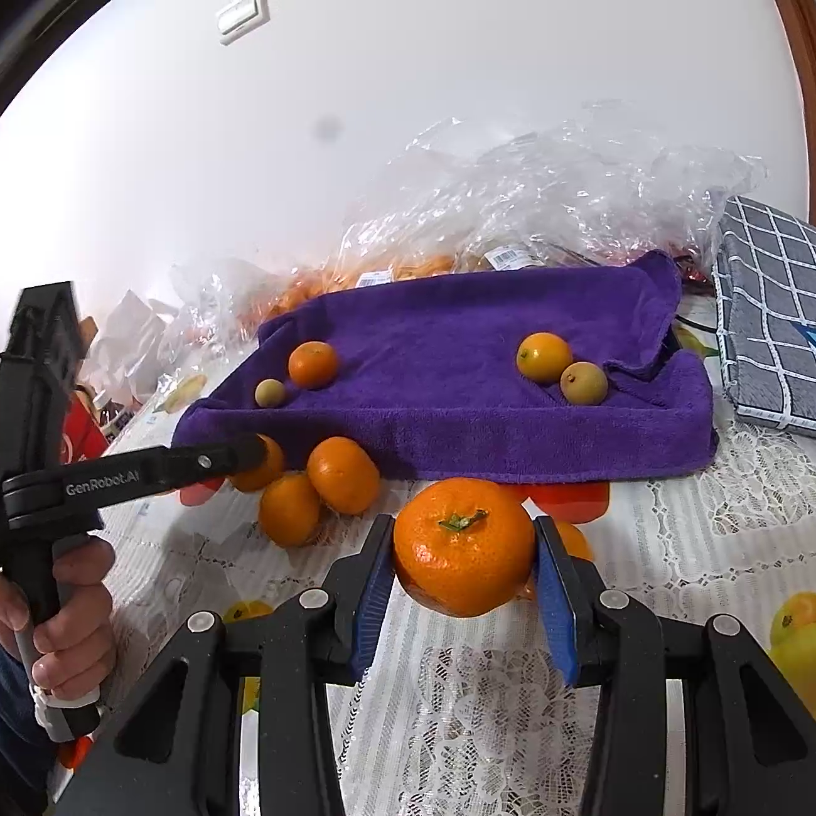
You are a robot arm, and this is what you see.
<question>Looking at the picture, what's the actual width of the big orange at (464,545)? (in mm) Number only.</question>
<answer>39</answer>
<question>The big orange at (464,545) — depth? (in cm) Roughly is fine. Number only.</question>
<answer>10</answer>
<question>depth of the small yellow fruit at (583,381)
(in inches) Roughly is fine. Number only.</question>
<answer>8</answer>
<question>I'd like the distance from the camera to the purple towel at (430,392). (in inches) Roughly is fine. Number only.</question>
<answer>10</answer>
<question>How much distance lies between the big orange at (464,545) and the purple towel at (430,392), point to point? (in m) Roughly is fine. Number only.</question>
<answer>0.17</answer>
